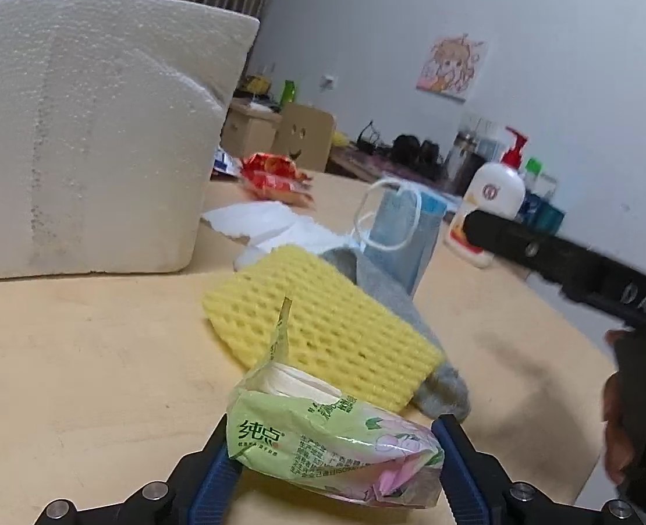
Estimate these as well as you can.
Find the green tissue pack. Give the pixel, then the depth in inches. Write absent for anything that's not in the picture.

335,445, 3.3 inches

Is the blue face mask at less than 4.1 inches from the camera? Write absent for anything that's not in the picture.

nope

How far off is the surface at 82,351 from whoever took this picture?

approx. 5.3 inches

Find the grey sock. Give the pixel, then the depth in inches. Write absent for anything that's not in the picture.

388,293, 8.8 inches

